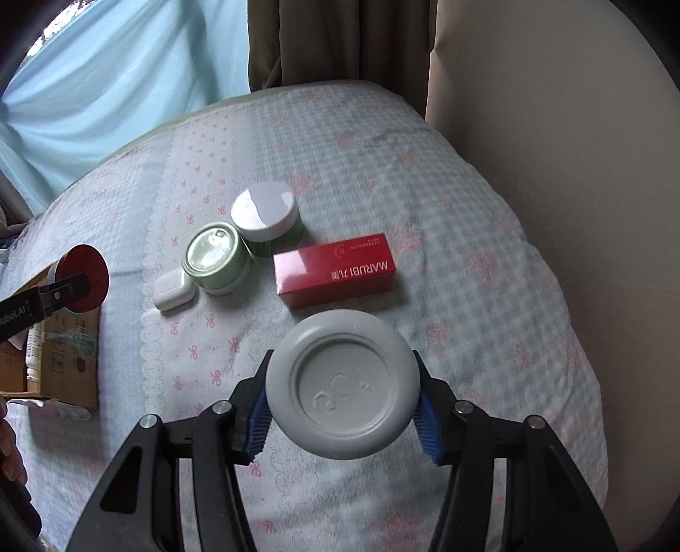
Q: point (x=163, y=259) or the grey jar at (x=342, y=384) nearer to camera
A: Looks like the grey jar at (x=342, y=384).
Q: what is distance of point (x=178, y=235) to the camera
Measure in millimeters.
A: About 284 millimeters.
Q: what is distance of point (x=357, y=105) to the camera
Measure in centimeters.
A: 39.6 centimeters or so.
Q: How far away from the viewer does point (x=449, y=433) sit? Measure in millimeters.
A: I'd say 66 millimeters.
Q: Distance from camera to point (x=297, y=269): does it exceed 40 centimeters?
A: no
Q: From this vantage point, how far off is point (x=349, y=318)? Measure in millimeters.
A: About 91 millimeters from the camera.
